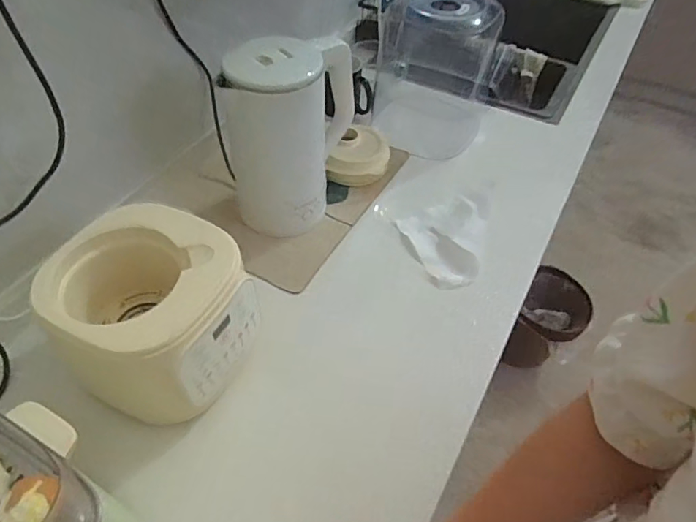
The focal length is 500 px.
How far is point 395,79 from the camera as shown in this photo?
1.09 meters

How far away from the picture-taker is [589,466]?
38.5cm

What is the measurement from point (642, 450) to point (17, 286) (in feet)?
2.28

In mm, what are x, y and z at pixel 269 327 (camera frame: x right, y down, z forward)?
(-103, 87, 646)

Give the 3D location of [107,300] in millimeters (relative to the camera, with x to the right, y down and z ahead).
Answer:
(-306, 51, 621)

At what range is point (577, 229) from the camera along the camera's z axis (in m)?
2.05

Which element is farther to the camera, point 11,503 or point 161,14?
point 161,14

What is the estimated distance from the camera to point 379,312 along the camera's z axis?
0.70 m

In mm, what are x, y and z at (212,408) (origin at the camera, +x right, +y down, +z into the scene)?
(-163, 177, 586)

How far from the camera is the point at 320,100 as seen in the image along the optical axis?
782 millimetres

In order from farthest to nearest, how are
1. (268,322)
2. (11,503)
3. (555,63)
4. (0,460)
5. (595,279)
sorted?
(595,279)
(555,63)
(268,322)
(0,460)
(11,503)

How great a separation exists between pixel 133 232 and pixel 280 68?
0.27m

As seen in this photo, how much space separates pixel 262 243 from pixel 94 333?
0.33 metres

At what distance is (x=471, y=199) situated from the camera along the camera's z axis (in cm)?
82.5

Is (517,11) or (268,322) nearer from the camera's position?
(268,322)

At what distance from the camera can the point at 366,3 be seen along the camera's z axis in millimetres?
1146

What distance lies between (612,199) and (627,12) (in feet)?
2.95

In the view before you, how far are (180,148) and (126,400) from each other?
448 millimetres

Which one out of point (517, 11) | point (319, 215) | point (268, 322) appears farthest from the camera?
point (517, 11)

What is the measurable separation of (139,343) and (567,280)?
4.384 ft

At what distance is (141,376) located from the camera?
1.614ft

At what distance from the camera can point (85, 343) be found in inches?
18.27

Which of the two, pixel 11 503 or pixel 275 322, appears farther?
pixel 275 322
